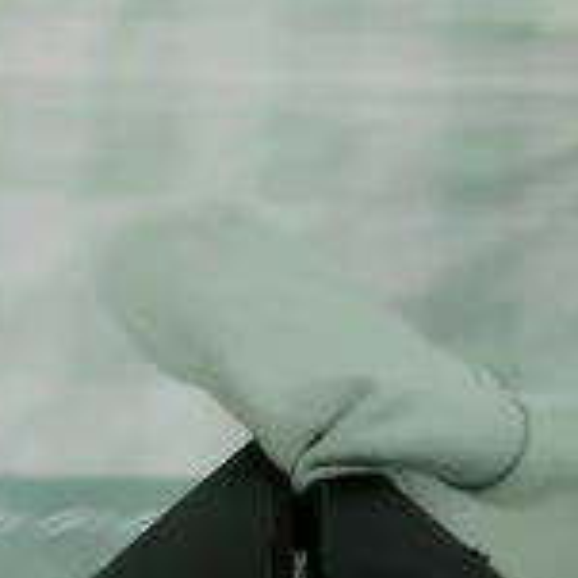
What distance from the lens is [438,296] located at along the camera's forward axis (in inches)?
15.88

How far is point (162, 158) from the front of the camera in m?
0.406

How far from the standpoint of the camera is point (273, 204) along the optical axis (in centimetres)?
40.6

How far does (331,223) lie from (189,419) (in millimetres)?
105

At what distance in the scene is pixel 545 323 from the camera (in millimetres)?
403

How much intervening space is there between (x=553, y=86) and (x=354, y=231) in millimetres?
112

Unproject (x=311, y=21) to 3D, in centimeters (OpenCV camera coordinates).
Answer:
(1.0, -12.0, 41.4)

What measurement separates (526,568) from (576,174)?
17.5cm

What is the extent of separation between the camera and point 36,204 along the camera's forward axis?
15.90 inches

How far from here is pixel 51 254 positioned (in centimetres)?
40.1

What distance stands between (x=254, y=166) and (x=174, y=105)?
0.044 m

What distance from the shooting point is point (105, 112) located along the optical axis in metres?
0.408

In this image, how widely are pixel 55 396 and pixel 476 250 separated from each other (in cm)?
19.4

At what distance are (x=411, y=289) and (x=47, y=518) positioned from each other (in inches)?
7.27

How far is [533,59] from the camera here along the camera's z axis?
0.416 m

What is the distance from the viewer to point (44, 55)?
411 millimetres

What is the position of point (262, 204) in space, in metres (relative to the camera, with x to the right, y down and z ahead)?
(-0.012, -0.037, 0.406)

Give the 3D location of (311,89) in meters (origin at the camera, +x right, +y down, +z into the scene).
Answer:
(0.010, -0.089, 0.412)
